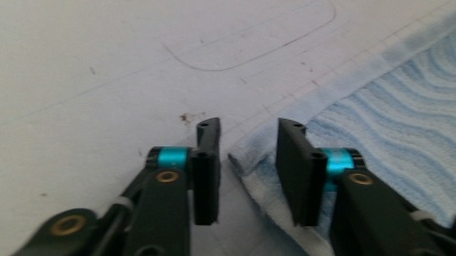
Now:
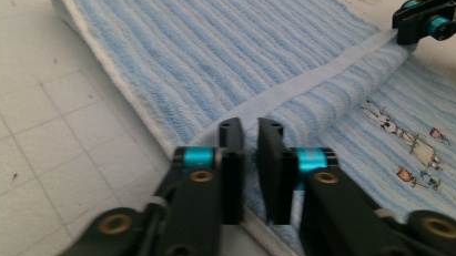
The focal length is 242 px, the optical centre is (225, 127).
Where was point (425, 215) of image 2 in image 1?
on the gripper
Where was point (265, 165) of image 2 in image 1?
on the gripper
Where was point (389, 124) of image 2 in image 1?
out of view
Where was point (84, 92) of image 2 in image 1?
hidden
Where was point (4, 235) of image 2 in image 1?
out of view
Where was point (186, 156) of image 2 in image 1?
on the gripper
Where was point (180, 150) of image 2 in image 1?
on the gripper
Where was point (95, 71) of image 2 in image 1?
hidden
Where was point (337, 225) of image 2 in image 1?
on the gripper
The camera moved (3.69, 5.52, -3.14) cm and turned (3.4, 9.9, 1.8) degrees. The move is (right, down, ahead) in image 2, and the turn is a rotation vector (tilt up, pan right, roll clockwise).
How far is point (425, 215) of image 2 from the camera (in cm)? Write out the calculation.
Same point in image 1: it moves with the camera, so can't triangulate
Depth: about 5.4 cm
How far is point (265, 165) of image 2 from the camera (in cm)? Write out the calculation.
Same point in image 1: it moves with the camera, so can't triangulate
Depth: about 8.8 cm
